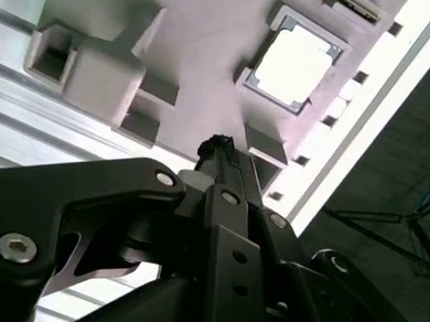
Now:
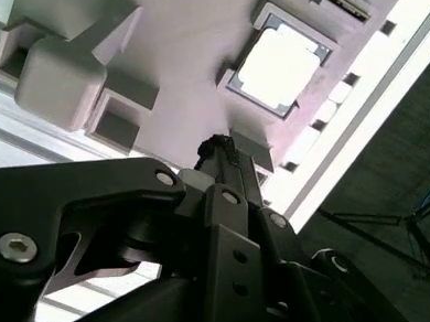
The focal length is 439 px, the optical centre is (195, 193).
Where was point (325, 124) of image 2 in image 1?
[335, 119]
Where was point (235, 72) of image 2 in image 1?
[252, 70]
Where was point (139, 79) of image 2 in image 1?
[161, 77]
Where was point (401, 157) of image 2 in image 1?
[403, 155]
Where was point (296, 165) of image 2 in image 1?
[307, 160]
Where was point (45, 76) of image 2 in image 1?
[94, 73]
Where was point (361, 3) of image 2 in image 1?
[371, 6]
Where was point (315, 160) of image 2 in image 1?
[325, 155]
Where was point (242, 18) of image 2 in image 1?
[259, 19]
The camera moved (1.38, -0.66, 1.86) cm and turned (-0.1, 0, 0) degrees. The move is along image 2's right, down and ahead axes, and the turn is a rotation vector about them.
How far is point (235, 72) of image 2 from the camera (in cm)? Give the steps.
In image 1: (252, 70)
Lens distortion: small
Corrected for the turn = (252, 70) rotated by (0.1, 0, 0) degrees = (252, 69)
Disparity in x = 252 - 235 = 17 px
Pixels from centre = 252 - 195 = 57 px
Depth = (focal length * move right - pixels from centre * move ahead) / disparity = (439 * 1.38 - 57 * 1.86) / 17 = (605.82 - 106.02) / 17 = 499.8 / 17 = 29.4 cm
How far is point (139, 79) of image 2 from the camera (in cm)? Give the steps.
In image 1: (161, 77)
Lens distortion: small
Corrected for the turn = (161, 77) rotated by (0.1, 0, 0) degrees = (161, 76)
Disparity in x = 161 - 139 = 22 px
Pixels from centre = 161 - 195 = -34 px
Depth = (focal length * move right - pixels from centre * move ahead) / disparity = (439 * 1.38 - (-34) * 1.86) / 22 = (605.82 - (-63.24)) / 22 = 669.06 / 22 = 30.4 cm
